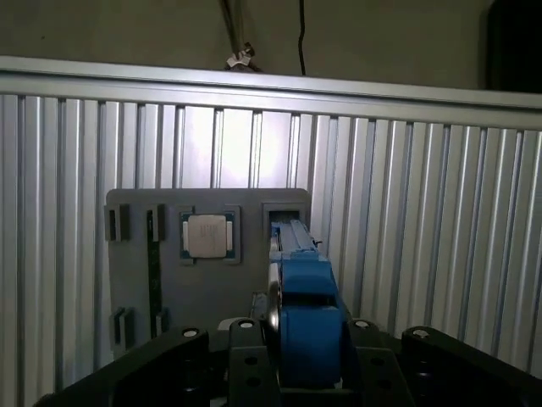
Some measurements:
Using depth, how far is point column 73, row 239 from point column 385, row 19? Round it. around 118 cm
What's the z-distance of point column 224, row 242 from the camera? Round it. around 33 cm
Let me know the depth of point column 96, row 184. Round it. around 34 cm
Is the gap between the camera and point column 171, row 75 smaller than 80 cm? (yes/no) yes
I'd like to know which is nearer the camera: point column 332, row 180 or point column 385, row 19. point column 332, row 180
